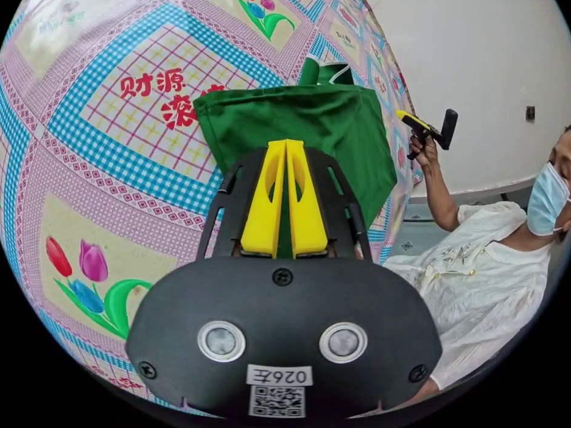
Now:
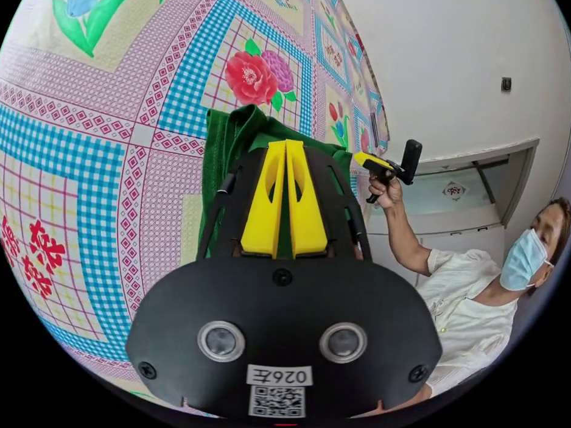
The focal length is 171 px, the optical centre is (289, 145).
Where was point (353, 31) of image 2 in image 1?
[397, 70]
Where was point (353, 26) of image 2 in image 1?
[397, 66]
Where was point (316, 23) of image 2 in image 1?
[368, 59]
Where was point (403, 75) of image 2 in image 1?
[438, 109]
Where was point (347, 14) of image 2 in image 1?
[393, 55]
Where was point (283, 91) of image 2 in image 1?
hidden
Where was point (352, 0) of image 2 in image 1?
[397, 44]
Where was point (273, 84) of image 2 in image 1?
hidden
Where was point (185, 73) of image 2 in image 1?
hidden
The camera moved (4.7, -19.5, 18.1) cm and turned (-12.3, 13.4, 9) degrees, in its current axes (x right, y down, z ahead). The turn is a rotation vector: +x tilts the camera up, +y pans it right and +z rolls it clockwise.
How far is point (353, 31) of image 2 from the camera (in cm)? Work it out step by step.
Same point in image 1: (397, 70)
Lens distortion: too large to triangulate
Estimated depth ≈ 102.0 cm
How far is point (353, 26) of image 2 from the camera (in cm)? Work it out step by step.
Same point in image 1: (397, 66)
Lens distortion: too large to triangulate
Estimated depth ≈ 99.8 cm
